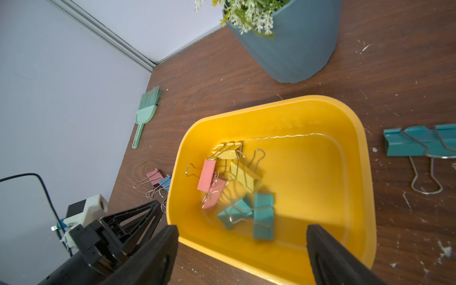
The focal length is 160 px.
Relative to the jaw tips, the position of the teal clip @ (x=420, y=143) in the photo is higher.
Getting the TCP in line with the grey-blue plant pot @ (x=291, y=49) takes 6 centimetres right and 10 centimetres up.
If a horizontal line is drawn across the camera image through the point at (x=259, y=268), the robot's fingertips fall above it.
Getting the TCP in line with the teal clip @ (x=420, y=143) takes 17 centimetres right and 2 centimetres up.
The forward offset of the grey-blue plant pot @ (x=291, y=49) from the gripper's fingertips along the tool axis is 15 centimetres.
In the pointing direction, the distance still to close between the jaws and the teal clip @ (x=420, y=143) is 7 centimetres.
